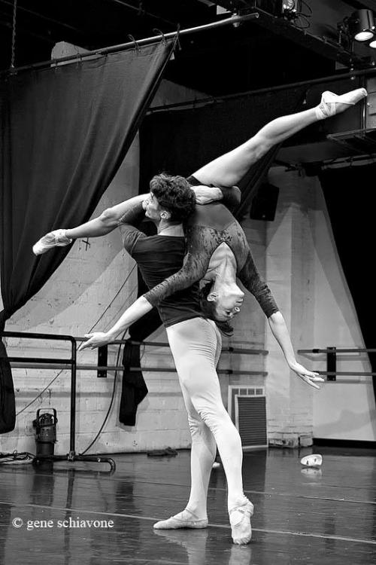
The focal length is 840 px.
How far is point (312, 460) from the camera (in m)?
6.984
